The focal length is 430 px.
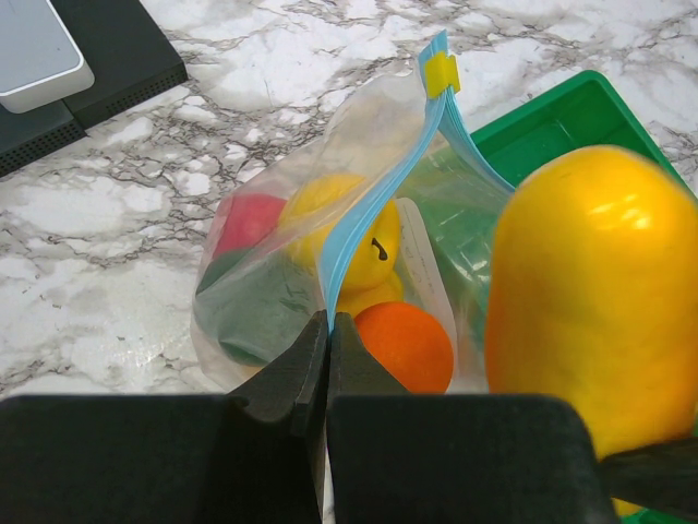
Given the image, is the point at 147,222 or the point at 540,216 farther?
the point at 147,222

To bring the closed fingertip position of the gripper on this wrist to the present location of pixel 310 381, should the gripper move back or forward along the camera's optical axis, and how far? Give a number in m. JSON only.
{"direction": "back", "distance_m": 0.063}

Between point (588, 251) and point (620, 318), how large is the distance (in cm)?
1.6

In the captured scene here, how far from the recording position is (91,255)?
1.109 ft

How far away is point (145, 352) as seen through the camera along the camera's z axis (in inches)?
12.96

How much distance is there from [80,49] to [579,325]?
0.42 metres

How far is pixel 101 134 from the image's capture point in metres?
0.36

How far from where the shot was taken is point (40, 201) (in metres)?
0.34

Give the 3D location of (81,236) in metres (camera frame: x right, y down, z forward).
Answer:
(-0.218, -0.025, 0.340)

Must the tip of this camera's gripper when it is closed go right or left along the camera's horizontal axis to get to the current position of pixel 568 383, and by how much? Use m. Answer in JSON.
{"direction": "right", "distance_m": 0.057}

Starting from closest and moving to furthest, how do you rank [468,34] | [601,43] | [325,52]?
[325,52] → [468,34] → [601,43]

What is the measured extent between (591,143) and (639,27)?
0.21 meters

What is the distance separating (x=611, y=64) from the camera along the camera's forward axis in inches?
19.36

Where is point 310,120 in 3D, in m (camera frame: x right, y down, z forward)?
(-0.040, -0.138, 0.403)

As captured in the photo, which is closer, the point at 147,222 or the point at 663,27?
the point at 147,222

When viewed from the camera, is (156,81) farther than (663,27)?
No

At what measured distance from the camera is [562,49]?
48.3cm

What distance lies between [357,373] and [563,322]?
4.7cm

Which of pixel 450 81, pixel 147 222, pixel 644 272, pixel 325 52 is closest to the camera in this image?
pixel 644 272

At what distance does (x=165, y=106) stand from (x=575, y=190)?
0.38 m

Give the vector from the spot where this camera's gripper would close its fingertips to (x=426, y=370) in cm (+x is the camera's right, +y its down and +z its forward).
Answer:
(5.1, 4.3, 10.8)

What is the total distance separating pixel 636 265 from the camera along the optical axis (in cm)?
8.3

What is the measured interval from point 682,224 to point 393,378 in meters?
0.06

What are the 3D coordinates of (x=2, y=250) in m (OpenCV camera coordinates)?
(-0.271, -0.013, 0.327)

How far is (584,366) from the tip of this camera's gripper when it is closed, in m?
0.08

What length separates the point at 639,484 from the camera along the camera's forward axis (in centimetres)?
10.1

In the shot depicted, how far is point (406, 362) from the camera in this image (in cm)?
25.5
